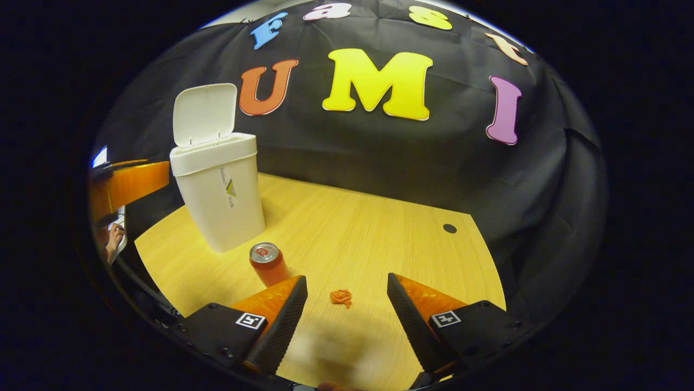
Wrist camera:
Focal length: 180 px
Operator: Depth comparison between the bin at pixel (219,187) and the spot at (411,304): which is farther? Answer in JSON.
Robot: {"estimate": "bin at pixel (219,187)"}
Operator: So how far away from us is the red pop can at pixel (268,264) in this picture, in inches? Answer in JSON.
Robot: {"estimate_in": 9.3}
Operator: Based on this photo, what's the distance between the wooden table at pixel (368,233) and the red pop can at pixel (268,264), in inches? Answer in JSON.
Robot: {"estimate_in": 11.9}
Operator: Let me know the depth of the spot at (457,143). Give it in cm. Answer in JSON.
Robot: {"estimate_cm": 45.0}
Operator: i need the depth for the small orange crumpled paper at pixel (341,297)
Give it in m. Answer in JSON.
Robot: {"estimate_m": 0.289}
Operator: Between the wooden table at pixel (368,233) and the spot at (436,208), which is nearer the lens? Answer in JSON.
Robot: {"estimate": "wooden table at pixel (368,233)"}
